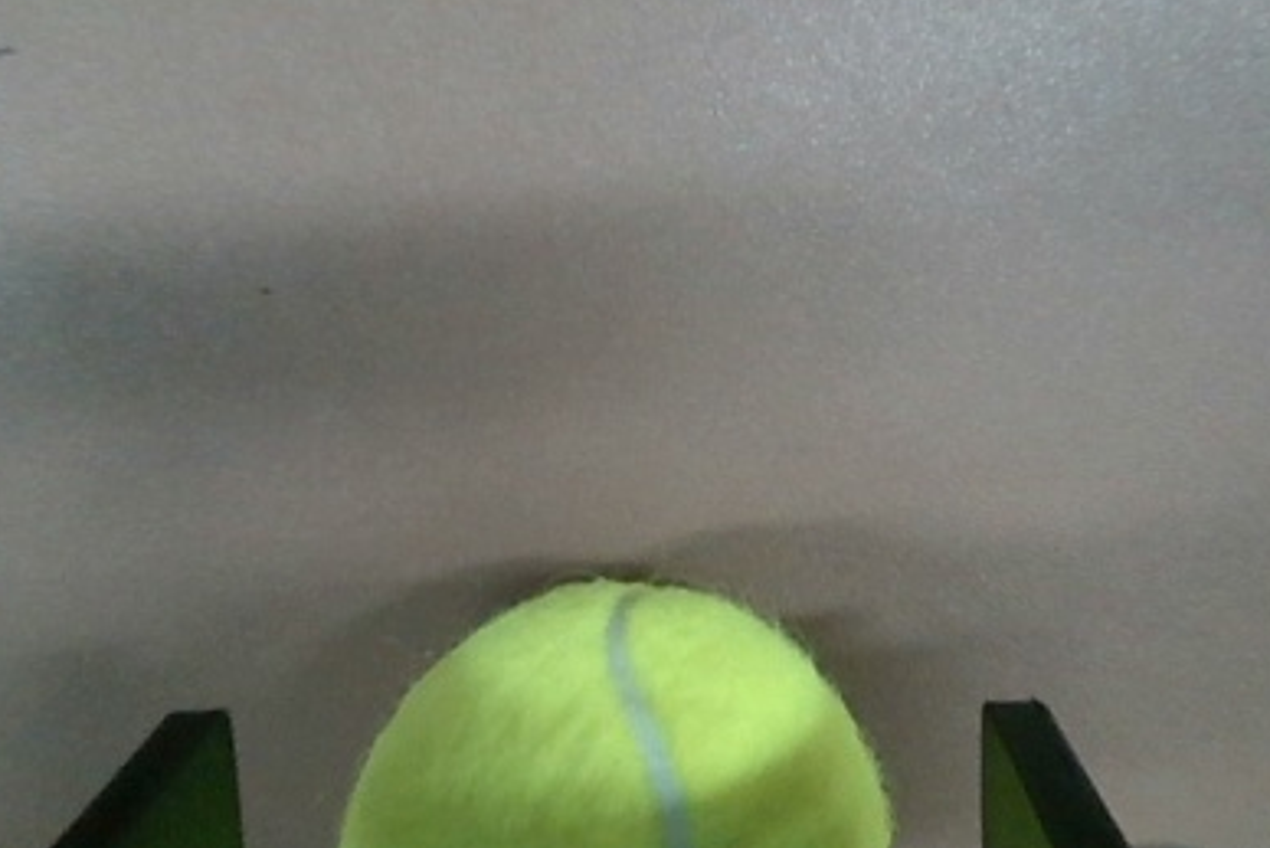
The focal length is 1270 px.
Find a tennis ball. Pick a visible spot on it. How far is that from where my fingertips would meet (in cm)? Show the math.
Where the fingertips would meet: at (612, 735), depth: about 16.4 cm
Tennis ball: at (616, 833), depth: about 13.1 cm
Ahead = object depth - fingertip depth = 13.1 - 16.4 = -3.3 cm
Right of the fingertips: about 0.3 cm
Down from the fingertips: about -0.2 cm
Straight-line distance = sqrt(ahead^2 + right^2 + down^2) = sqrt((-3.3)^2 + 0.3^2 + (-0.2)^2) = 3.3 cm
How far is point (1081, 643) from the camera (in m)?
0.189
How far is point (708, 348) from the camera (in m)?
0.183
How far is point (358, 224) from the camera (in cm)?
18.0
